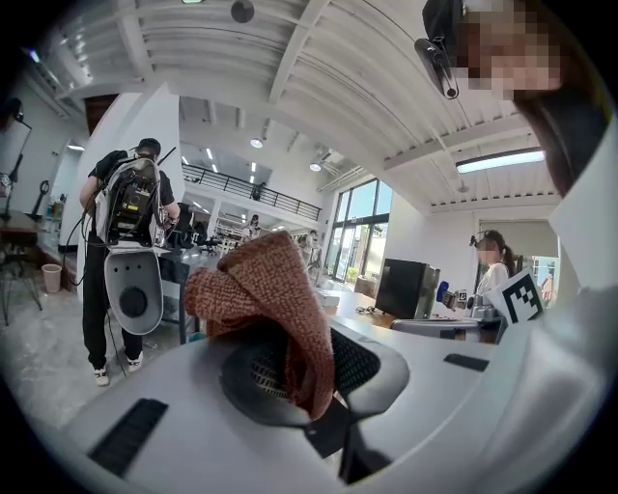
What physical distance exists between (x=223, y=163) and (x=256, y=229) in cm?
409.7

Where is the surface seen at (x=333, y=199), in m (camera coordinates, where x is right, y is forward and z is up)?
(1.250, 6.945, 2.291)

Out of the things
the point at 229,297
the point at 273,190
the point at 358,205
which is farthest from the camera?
the point at 273,190

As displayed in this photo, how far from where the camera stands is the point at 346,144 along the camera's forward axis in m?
1.76

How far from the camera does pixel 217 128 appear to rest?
4.32 m

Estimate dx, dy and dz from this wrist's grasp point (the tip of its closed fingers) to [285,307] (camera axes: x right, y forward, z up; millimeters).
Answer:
(-19, -45, 24)

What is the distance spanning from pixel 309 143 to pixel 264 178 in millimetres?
2707

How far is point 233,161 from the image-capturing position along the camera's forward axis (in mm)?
5463

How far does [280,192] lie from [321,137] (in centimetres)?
541.9

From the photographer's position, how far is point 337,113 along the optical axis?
5.010 feet

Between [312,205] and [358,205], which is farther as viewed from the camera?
[312,205]

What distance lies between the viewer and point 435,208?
2.82 meters

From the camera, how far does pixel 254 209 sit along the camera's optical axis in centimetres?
634.1

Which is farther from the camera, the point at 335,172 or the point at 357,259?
the point at 335,172

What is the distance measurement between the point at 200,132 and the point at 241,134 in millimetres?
1701

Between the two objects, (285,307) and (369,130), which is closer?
(285,307)

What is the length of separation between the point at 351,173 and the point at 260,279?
6.54 m

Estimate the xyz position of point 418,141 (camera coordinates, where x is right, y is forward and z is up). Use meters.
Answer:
(1.543, 1.490, 1.463)

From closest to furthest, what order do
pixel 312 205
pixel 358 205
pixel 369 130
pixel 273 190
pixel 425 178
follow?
pixel 369 130 < pixel 425 178 < pixel 358 205 < pixel 273 190 < pixel 312 205

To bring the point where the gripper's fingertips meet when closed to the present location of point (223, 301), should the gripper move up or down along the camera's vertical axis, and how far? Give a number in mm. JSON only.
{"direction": "up", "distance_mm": 27}

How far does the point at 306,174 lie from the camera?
6.96m

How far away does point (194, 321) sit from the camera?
1195mm

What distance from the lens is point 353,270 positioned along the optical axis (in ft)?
17.00

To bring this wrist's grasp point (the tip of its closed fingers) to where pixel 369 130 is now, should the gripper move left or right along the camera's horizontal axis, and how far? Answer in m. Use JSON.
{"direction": "right", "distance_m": 0.851}

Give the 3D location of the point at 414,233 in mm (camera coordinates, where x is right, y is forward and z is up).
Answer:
(2776, 3314, 304)

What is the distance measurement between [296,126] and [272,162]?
517.8 centimetres

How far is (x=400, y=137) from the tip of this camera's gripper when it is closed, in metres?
2.51
